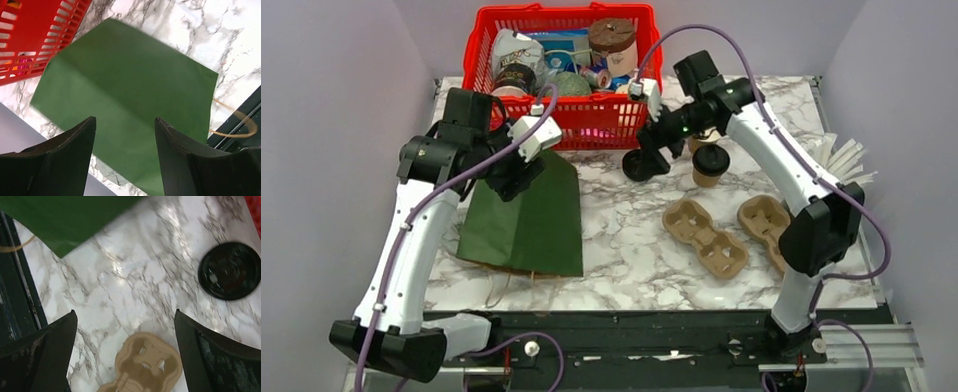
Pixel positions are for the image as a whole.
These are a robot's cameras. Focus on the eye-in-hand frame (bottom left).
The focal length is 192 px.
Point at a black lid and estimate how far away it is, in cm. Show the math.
Position in the image: (230, 270)
Edges: (213, 296), (247, 245)
Apparent size = sqrt((247 - 213)^2 + (296 - 245)^2) = 61 px
True size ≈ 8.9 cm
Depth = focal length * true size / apparent size = 192 * 8.9 / 61 = 28.0 cm
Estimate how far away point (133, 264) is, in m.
0.36
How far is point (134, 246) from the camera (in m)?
0.35
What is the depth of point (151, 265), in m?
0.35
